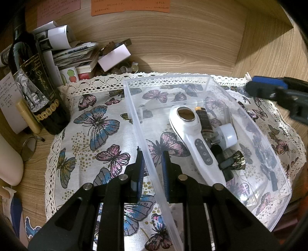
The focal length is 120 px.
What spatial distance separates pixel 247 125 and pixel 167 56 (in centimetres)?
29.6

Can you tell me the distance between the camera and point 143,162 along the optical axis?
0.097 metres

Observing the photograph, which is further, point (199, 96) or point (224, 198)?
point (199, 96)

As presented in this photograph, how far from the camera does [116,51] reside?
0.712 ft

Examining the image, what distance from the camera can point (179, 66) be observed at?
35.5 centimetres

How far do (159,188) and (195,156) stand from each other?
89mm

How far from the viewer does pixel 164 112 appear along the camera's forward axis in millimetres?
223

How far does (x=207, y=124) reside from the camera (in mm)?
182

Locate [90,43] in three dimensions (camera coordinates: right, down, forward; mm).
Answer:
(-121, -156, 164)

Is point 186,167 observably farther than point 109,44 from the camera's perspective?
No

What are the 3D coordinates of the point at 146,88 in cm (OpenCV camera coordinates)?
(-1.1, -5.5, 17.7)

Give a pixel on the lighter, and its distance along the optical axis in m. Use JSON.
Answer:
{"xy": [205, 121], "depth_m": 0.190}

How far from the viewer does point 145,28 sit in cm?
24.2

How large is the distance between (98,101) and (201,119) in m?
0.209

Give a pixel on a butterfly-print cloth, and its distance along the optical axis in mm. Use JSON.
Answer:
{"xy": [96, 135], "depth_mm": 184}

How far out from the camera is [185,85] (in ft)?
0.627

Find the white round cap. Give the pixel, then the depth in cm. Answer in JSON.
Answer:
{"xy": [228, 135], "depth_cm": 15.1}

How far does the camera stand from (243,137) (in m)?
0.151

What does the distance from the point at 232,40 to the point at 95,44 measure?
456 millimetres

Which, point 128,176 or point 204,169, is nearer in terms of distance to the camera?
point 128,176
